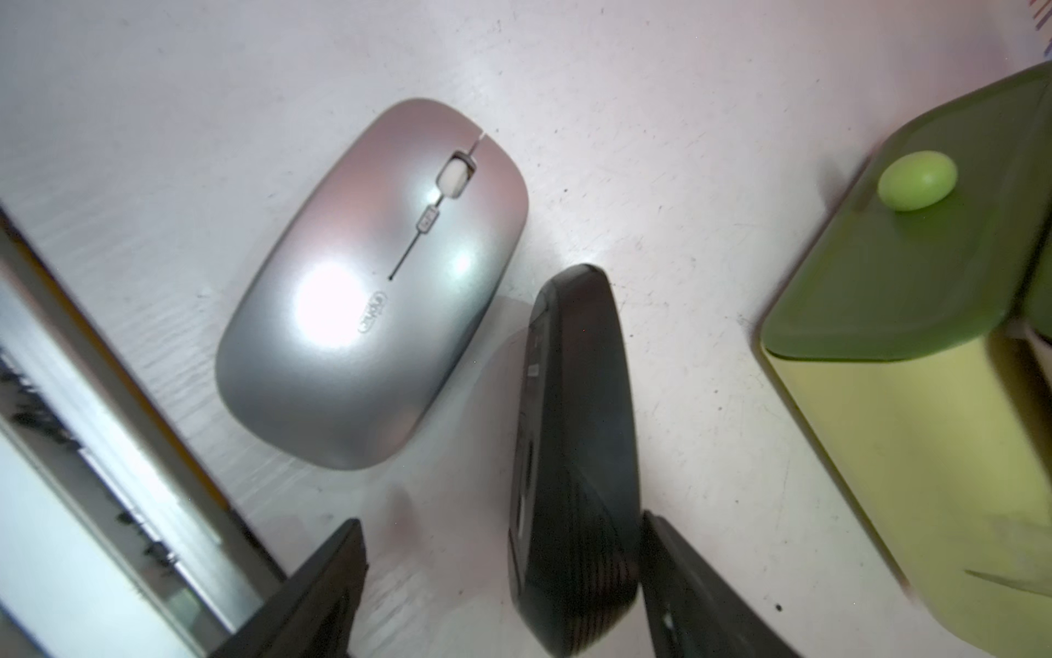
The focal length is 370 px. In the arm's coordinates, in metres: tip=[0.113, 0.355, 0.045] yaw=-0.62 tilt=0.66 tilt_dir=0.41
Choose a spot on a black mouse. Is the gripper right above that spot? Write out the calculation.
Black mouse: pixel (575, 455)
Where the gripper would land: (511, 538)
Error right in the picture ≈ 0.005 m
Error up in the picture ≈ 0.023 m
Picture right, in the arm's axes = (cos(yaw), sin(yaw)) = (cos(-0.62), sin(-0.62)) = (0.814, -0.581)
Picture up, in the arm's axes = (-sin(yaw), cos(yaw)) = (0.581, 0.814)
Move = error right × picture right + error up × picture up = 0.005 × (0.814, -0.581) + 0.023 × (0.581, 0.814) = (0.017, 0.016) m
New position = tip + move = (0.113, 0.355) + (0.017, 0.016) = (0.130, 0.371) m
Length of the move = √(0.017² + 0.016²) = 0.023 m
Lined up (within 0.02 m)? 0.023 ≥ 0.02, so no
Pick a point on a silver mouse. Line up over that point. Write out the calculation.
Silver mouse: pixel (375, 285)
Where the gripper would land: (511, 538)
Error right in the picture ≈ -0.035 m
Error up in the picture ≈ 0.061 m
Picture right, in the arm's axes = (cos(yaw), sin(yaw)) = (cos(-0.62), sin(-0.62)) = (0.814, -0.581)
Picture up, in the arm's axes = (-sin(yaw), cos(yaw)) = (0.581, 0.814)
Move = error right × picture right + error up × picture up = -0.035 × (0.814, -0.581) + 0.061 × (0.581, 0.814) = (0.007, 0.070) m
New position = tip + move = (0.113, 0.355) + (0.007, 0.070) = (0.120, 0.425) m
Length of the move = √(0.007² + 0.070²) = 0.070 m
Lined up before moving (within 0.02 m)? 0.070 ≥ 0.02, so no
